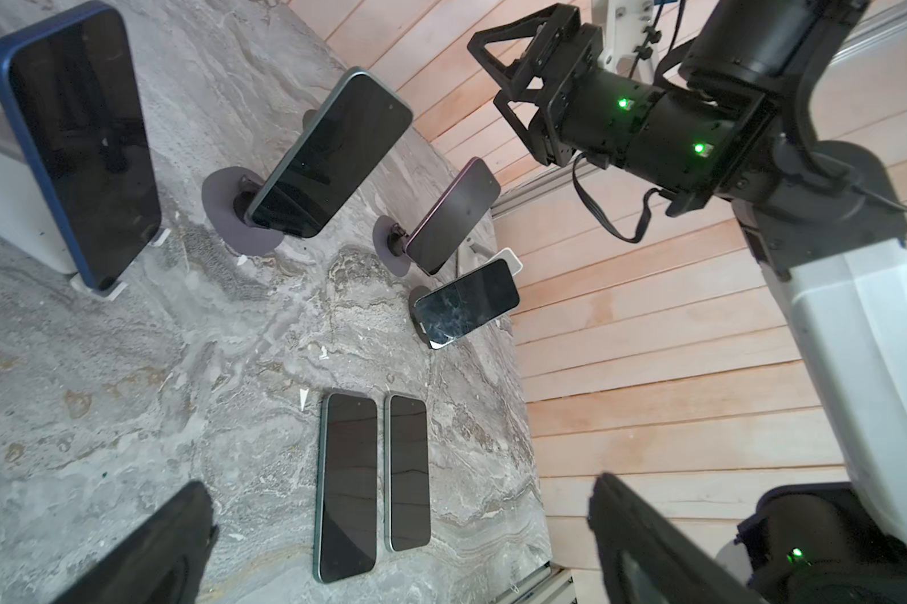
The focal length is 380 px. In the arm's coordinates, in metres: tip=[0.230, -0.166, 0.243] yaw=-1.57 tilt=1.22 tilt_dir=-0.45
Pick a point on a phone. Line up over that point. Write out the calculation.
Phone: at (62, 76)
Going straight down, the gripper lands at: (86, 520)
Gap right in the image ≈ -0.098 m
Gap up in the image ≈ 0.156 m
Image right, in the arm's axes = (cos(yaw), sin(yaw)) = (cos(-1.57), sin(-1.57)) = (0.001, -1.000)
Image up, in the arm's axes = (-sin(yaw), cos(yaw)) = (1.000, 0.001)
Move = gap right · image right + gap up · image up = -0.098 · (0.001, -1.000) + 0.156 · (1.000, 0.001) = (0.156, 0.098) m
Goal = tip + move = (0.230, -0.166) + (0.156, 0.098) = (0.386, -0.068) m
Distance to move = √(0.156² + 0.098²) = 0.184 m
Lined up already (within 0.02 m)? 0.184 ≥ 0.02, so no
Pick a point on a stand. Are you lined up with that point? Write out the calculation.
Stand: at (230, 188)
Going straight down, the gripper lands at: (86, 520)
Gap right in the image ≈ 0.024 m
Gap up in the image ≈ 0.254 m
Image right, in the arm's axes = (cos(yaw), sin(yaw)) = (cos(-1.57), sin(-1.57)) = (0.001, -1.000)
Image up, in the arm's axes = (-sin(yaw), cos(yaw)) = (1.000, 0.001)
Move = gap right · image right + gap up · image up = 0.024 · (0.001, -1.000) + 0.254 · (1.000, 0.001) = (0.254, -0.024) m
Goal = tip + move = (0.230, -0.166) + (0.254, -0.024) = (0.484, -0.190) m
Distance to move = √(0.254² + (-0.024)²) = 0.255 m
Lined up (within 0.02 m)? 0.255 ≥ 0.02, so no
